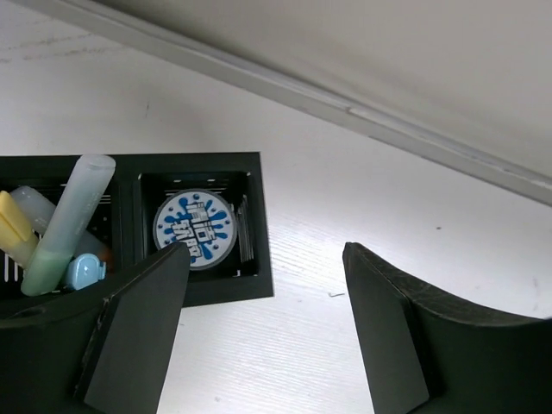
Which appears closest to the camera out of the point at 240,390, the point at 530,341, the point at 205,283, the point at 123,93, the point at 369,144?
the point at 530,341

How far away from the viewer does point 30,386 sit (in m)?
0.06

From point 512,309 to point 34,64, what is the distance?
63.5cm

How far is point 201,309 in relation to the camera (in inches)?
13.54

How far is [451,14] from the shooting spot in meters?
0.29

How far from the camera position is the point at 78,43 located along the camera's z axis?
0.36 meters

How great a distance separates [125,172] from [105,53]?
0.740 ft

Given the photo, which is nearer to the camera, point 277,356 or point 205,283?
point 205,283

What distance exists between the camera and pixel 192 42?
0.42 m

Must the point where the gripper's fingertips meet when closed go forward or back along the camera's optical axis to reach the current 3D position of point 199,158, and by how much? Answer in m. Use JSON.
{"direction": "forward", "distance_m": 0.092}

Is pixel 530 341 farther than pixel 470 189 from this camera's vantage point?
No

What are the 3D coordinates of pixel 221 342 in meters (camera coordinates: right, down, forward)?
(-0.058, 0.133, 0.343)

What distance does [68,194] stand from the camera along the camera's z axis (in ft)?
0.69

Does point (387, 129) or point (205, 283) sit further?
point (387, 129)

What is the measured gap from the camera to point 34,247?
0.756 feet

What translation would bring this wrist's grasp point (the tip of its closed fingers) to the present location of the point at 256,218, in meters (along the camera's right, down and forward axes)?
(-0.010, -0.011, 0.094)

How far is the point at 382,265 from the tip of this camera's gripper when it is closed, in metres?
0.06

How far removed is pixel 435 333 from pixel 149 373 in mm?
83

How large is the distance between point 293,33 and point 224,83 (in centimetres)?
9.7

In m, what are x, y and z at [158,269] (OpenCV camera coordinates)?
(-0.039, 0.019, 0.109)

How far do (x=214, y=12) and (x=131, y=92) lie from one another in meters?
0.13

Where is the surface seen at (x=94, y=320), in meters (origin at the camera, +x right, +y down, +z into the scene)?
(-0.040, 0.024, 0.072)

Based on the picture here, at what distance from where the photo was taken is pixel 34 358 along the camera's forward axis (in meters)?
0.06

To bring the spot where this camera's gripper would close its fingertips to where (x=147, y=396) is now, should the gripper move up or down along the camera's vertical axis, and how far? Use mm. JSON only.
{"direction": "down", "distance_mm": 39}

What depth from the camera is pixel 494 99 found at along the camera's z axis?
1.230ft

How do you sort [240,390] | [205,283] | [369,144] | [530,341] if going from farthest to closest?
[369,144] > [240,390] > [205,283] > [530,341]

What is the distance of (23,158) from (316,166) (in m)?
0.29
